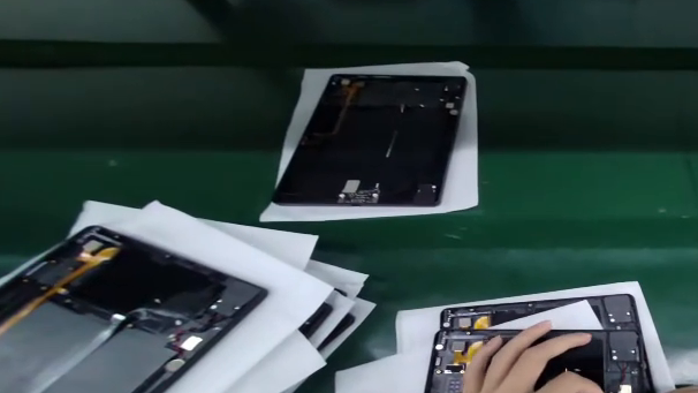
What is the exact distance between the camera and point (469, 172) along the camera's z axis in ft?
1.256

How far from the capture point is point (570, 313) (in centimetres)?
23.5

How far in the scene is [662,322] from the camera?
19.7cm

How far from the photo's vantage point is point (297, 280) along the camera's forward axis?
12.50 inches

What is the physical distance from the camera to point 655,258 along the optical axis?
0.757ft

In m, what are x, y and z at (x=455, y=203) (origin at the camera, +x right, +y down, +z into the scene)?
(0.082, 0.000, 0.366)

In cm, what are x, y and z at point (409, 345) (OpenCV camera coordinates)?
(2.7, 14.4, 28.2)

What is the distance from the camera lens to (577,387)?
167 mm

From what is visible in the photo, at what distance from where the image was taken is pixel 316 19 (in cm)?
109.4

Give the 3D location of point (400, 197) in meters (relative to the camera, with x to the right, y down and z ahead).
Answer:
(0.039, -0.003, 0.399)

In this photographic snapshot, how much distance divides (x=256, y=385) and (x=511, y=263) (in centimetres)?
20.0

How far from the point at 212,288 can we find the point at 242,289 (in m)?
0.026

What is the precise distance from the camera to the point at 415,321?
0.962 feet

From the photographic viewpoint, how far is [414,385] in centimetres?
25.4
